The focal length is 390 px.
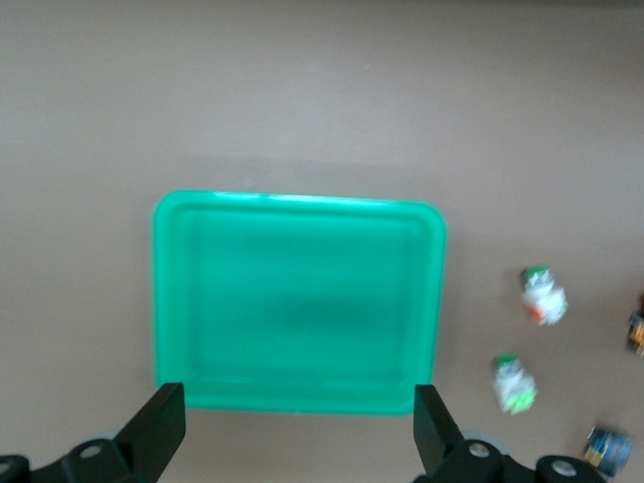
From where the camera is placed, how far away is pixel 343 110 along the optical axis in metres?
0.443

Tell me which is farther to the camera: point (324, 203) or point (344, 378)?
point (344, 378)

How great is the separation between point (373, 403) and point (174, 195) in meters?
0.348

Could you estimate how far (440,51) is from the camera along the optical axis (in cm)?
43.2

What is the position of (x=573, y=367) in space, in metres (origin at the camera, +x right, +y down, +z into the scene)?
(0.329, 0.162, 0.513)

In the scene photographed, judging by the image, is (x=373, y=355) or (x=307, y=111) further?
(x=373, y=355)

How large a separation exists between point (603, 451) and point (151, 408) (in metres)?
0.622

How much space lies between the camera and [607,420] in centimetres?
52.9

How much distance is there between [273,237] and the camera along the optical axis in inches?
18.49

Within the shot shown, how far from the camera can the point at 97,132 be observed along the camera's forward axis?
0.442 meters

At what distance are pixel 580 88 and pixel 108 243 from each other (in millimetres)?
582

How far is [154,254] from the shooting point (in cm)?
43.9

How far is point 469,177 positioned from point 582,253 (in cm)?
17.6

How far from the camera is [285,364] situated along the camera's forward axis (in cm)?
50.2

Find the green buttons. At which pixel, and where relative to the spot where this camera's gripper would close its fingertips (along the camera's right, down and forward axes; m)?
[513, 382], offset (0.252, 0.114, 0.332)

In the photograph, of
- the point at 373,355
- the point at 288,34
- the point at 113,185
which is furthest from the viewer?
the point at 373,355

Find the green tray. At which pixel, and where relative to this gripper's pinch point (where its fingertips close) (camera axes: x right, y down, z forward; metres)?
(297, 302), offset (-0.024, 0.008, 0.322)

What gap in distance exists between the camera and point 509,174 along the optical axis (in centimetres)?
46.1

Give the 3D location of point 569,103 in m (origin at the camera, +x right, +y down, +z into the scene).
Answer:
(0.282, -0.165, 0.446)
